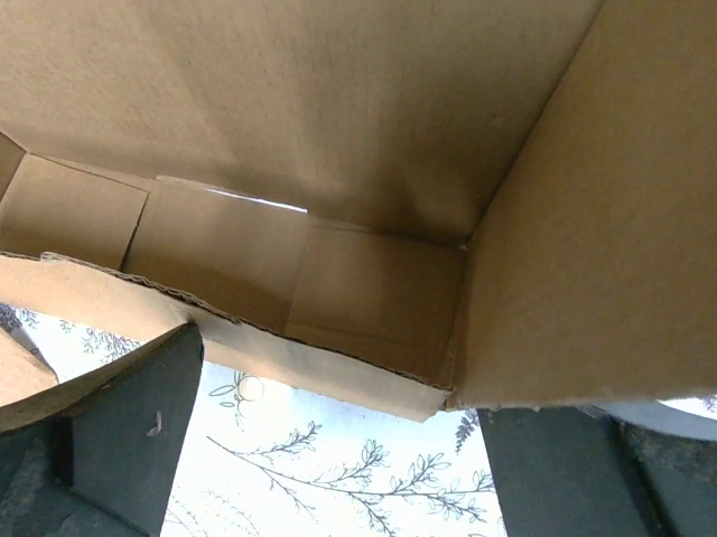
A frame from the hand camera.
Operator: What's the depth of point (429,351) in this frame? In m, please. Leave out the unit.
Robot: 0.166
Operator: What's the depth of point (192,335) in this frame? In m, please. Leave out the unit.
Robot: 0.138
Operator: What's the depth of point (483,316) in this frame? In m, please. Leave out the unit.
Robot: 0.127
